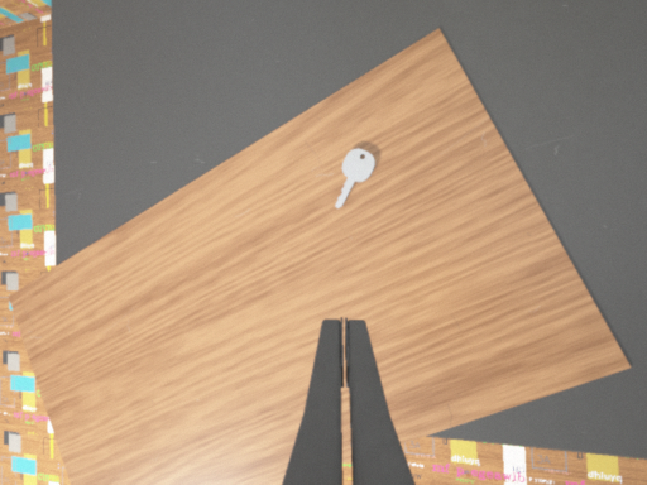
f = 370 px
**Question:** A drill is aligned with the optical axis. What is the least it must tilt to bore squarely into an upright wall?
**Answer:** 74°

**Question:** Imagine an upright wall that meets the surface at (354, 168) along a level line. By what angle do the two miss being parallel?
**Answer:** 90°

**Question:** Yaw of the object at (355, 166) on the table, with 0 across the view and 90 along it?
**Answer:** 61°

